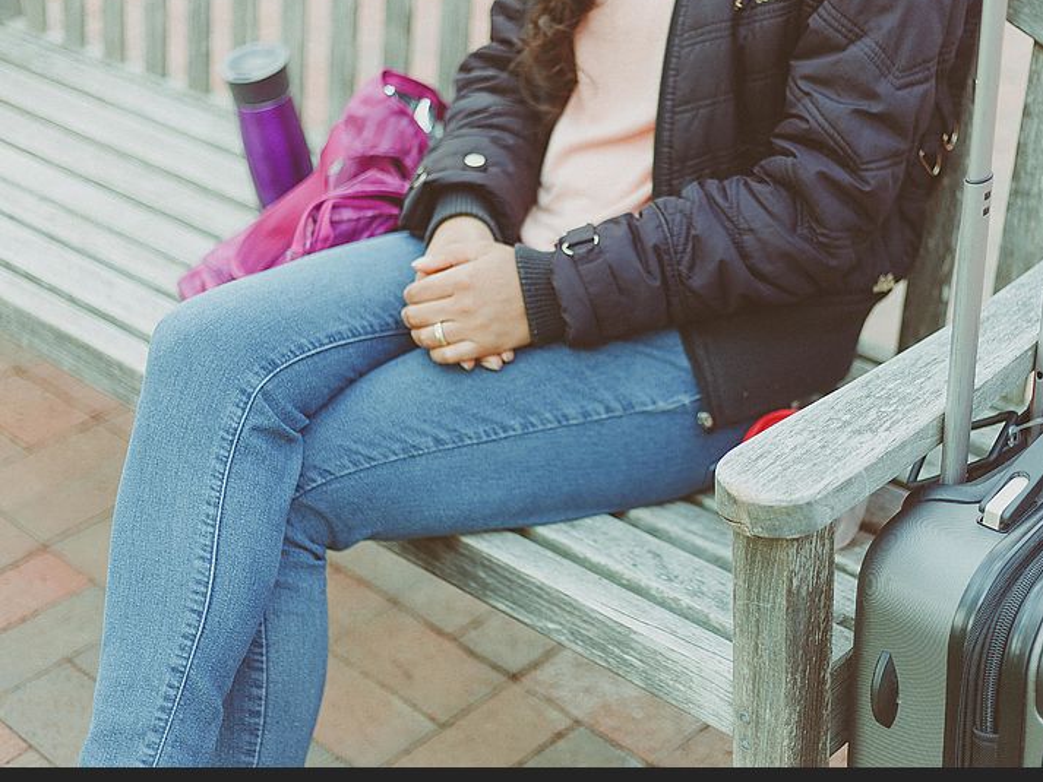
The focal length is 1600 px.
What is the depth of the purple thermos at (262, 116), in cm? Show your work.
Edges: (248, 44), (287, 193)
True span across the view ≈ 24.4 cm
Span in the image = √((287 − 248)² + (193 − 44)²) = 154 px
Distance = focal length × true span / span in the image = 1600 × 24.4 / 154 = 253.5 cm
